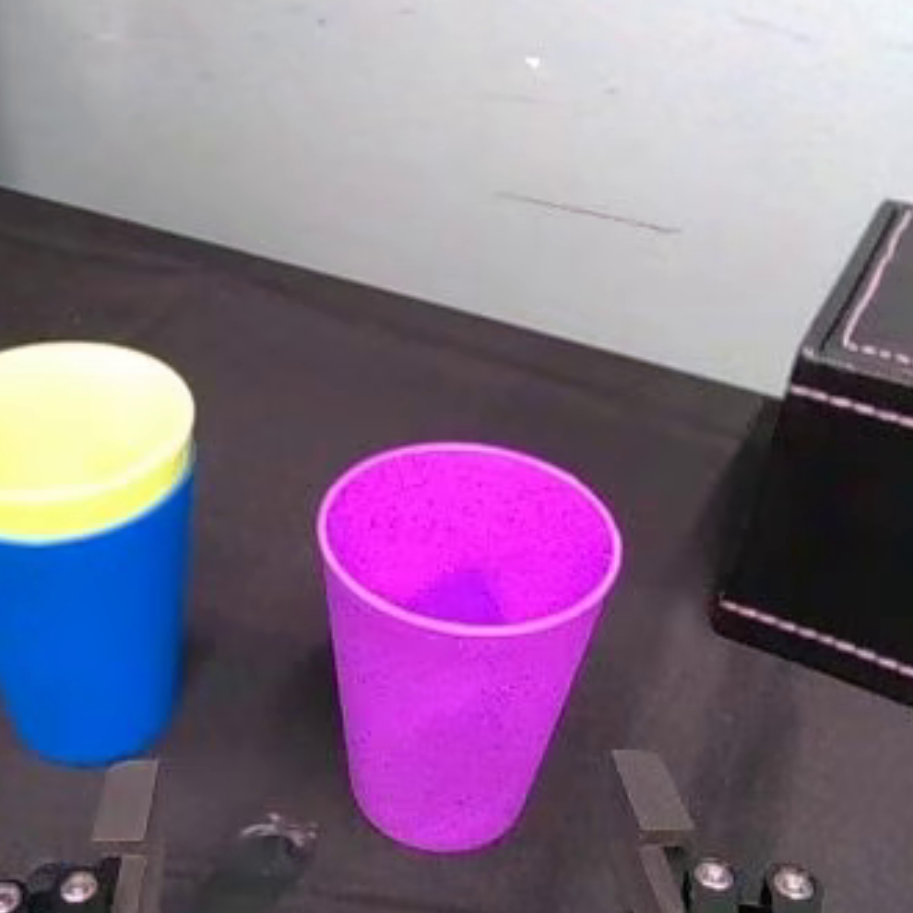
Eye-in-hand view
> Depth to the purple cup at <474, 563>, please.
The camera is 270 mm from the purple cup at <474, 563>.
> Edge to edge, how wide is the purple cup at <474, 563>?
Just about 55 mm.
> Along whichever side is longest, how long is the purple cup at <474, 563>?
93 mm end to end.
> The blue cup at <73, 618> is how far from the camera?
Maybe 239 mm.
